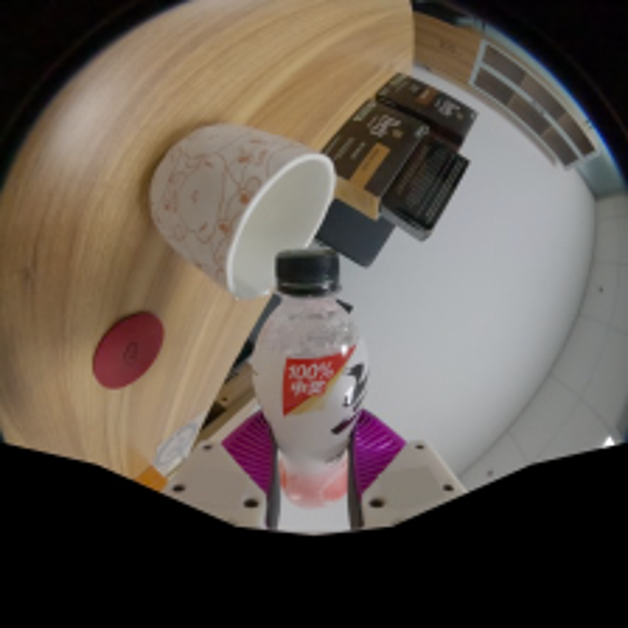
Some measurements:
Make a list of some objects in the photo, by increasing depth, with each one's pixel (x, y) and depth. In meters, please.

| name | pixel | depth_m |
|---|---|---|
| white patterned cup | [228, 197] | 0.081 |
| red round coaster | [133, 343] | 0.173 |
| black box | [424, 186] | 0.244 |
| black box | [377, 141] | 0.245 |
| black box | [346, 231] | 1.207 |

